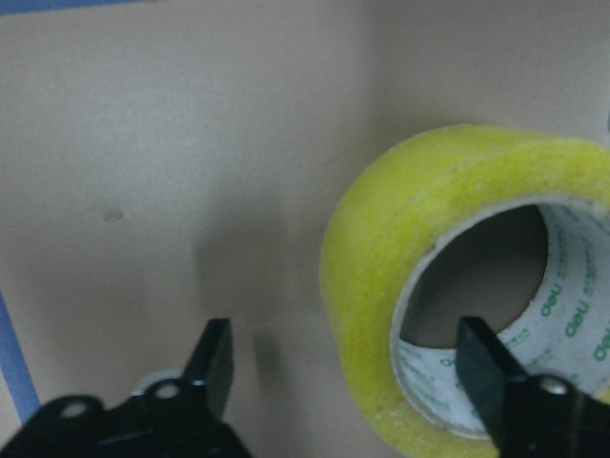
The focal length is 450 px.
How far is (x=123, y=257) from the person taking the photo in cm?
16.0

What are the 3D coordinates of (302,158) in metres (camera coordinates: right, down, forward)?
(-0.004, -0.024, 0.155)

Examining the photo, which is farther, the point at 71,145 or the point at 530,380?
the point at 71,145

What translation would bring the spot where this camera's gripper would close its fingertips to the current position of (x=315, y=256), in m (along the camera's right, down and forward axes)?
(-0.010, -0.028, 0.008)

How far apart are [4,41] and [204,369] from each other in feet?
0.379

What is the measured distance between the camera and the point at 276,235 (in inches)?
6.42

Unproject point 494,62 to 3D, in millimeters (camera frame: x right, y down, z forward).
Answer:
(62, -56, 152)

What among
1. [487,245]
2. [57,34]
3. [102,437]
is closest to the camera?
[102,437]

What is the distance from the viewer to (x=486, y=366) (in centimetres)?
12.4

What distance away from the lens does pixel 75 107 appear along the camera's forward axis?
5.60 inches

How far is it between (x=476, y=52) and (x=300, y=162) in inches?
2.75

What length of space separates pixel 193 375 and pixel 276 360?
0.232 feet

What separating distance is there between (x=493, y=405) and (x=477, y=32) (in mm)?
116

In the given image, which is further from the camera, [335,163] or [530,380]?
[335,163]

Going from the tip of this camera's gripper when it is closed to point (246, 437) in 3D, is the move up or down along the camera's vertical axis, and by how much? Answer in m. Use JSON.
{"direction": "down", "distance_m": 0.051}

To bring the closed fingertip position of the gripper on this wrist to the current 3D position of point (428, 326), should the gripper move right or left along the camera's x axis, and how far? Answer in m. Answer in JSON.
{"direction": "right", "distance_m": 0.036}

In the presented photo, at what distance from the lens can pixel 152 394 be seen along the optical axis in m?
0.101

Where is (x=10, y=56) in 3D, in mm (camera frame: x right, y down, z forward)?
(-92, -52, 136)

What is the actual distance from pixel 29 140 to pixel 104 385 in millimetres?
96

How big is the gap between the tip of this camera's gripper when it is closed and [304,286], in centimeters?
2.5

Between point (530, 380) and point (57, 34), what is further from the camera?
point (57, 34)

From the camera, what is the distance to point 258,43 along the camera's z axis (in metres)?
0.142

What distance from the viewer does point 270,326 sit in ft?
0.574

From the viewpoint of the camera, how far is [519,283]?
18.0 centimetres

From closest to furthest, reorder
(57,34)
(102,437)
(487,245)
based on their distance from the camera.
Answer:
1. (102,437)
2. (57,34)
3. (487,245)

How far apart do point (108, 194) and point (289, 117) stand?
0.067m

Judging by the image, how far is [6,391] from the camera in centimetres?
17.2
